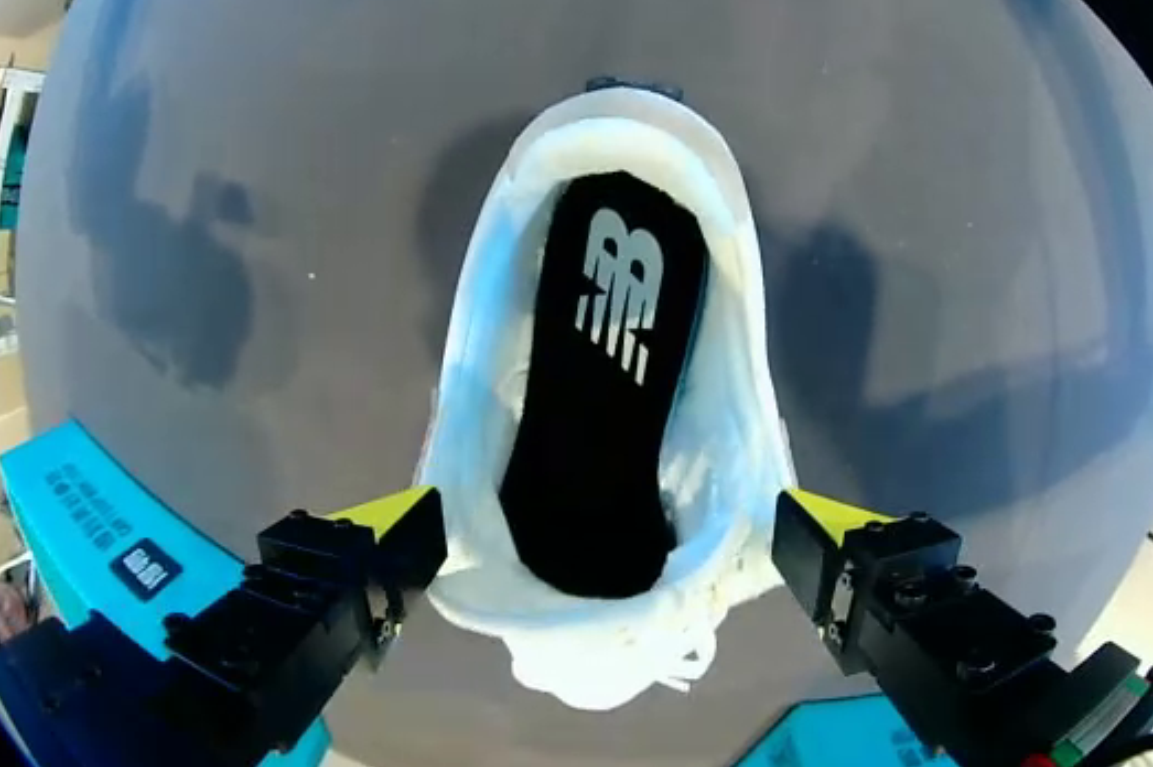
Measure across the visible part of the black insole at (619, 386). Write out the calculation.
True span ≈ 5.3 cm
Edge pixels: (529, 376), (676, 393)
Span in the image = sqrt((676 - 529)^2 + (393 - 376)^2) = 148 px
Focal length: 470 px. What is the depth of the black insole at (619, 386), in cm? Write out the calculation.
Depth = focal length * true span / span in the image = 470 * 5.3 / 148 = 16.8 cm
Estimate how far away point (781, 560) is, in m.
0.09
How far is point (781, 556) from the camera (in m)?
0.09
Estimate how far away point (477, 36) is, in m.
0.19
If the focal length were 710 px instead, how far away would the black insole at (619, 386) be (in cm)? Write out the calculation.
Depth = focal length * true span / span in the image = 710 * 5.3 / 148 = 25.4 cm
